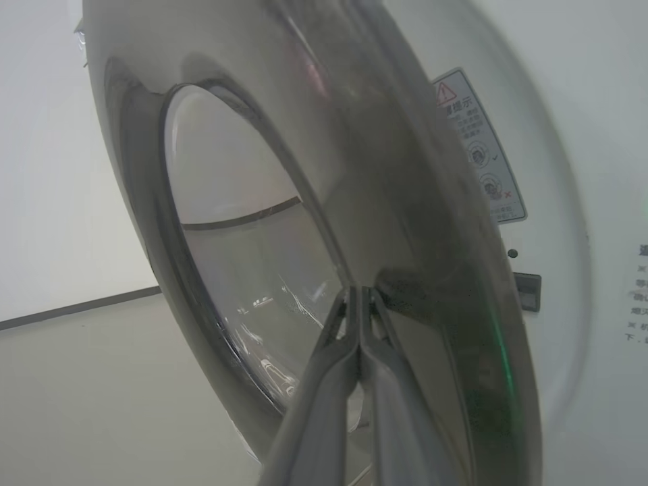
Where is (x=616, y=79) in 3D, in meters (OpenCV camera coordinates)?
(0.110, -0.062, 0.118)

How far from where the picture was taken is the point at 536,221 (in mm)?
170

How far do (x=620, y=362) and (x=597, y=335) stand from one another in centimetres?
1.7

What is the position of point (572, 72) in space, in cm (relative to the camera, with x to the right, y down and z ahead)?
(9.9, -6.9, 12.8)

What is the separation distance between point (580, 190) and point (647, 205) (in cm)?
3.0

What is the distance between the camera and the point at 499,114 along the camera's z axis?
166mm

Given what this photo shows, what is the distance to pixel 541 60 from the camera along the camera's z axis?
0.457 feet

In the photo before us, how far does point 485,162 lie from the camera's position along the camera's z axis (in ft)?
0.59

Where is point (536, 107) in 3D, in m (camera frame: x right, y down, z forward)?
(0.099, -0.064, 0.152)

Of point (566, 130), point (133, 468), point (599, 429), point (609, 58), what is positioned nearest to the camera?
point (609, 58)

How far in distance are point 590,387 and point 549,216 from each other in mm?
100

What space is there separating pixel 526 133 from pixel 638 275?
83 millimetres

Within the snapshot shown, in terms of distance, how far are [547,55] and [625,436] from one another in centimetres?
19.7

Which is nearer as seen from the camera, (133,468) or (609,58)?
(609,58)

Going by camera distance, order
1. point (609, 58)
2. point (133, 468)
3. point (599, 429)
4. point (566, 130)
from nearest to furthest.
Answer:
point (609, 58), point (566, 130), point (599, 429), point (133, 468)

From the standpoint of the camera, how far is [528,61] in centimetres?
14.5

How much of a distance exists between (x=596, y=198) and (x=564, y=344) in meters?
0.09

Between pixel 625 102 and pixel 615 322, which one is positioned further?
pixel 615 322

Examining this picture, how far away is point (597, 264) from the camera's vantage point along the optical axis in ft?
0.50

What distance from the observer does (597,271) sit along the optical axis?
15.3 cm

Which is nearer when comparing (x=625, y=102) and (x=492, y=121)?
(x=625, y=102)

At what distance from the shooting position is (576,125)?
0.449 feet

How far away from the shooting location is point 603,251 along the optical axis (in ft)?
0.48
